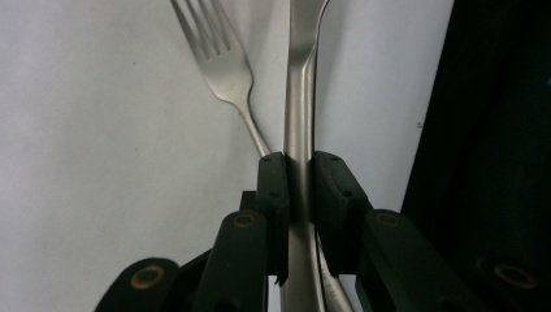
[INFO] the steel table knife at (299, 98) vs the steel fork at (224, 66) nearer: The steel table knife.
[INFO] distance camera to the spot at pixel (4, 148): 145 millimetres.
[INFO] distance camera to the spot at pixel (399, 155): 150 millimetres.
[INFO] closest between the spot at pixel (302, 70) and the spot at pixel (532, 258): The spot at pixel (302, 70).
[INFO] depth to the spot at pixel (131, 94): 146 millimetres.
[INFO] the spot at pixel (78, 99) z-depth: 145 millimetres.
[INFO] measured depth of the spot at pixel (16, 56): 144 millimetres.
